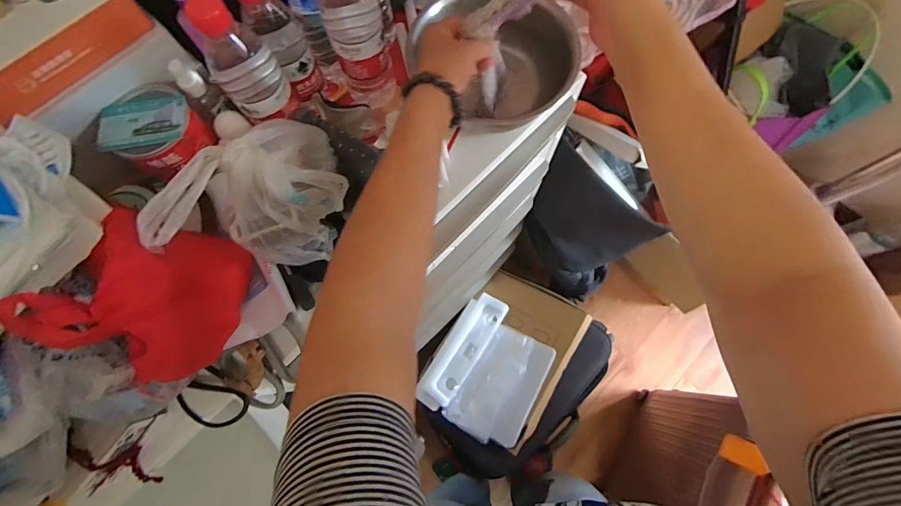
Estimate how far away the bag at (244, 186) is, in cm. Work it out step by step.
Edges: (139, 211), (341, 210)
Real size ≈ 19.5 cm
Apparent size = √((341 - 139)² + (211 - 210)²) = 202 px
Focal length ≈ 400 px
Depth = focal length · real size / apparent size = 400 · 19.5 / 202 = 38.6 cm
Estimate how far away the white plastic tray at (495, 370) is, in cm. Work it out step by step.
Edges: (509, 307), (440, 417)
Real size ≈ 35.6 cm
Apparent size = √((509 - 440)² + (417 - 307)²) = 130 px
Depth = focal length · real size / apparent size = 400 · 35.6 / 130 = 109.5 cm
